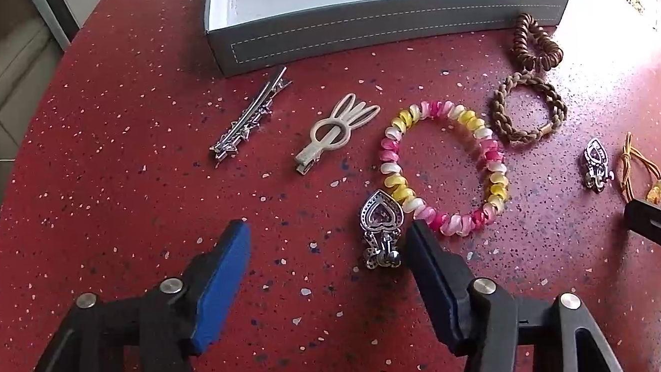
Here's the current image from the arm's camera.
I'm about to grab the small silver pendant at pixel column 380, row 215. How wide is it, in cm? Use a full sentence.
The real width of the small silver pendant at pixel column 380, row 215 is roughly 1.6 centimetres.
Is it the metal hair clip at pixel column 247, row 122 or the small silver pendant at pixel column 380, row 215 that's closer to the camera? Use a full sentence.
In the comparison between the metal hair clip at pixel column 247, row 122 and the small silver pendant at pixel column 380, row 215, the closer to the camera is the small silver pendant.
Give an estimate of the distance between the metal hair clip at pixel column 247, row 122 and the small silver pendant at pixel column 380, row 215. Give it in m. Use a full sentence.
Between the metal hair clip at pixel column 247, row 122 and the small silver pendant at pixel column 380, row 215, the distance is 0.082 metres.
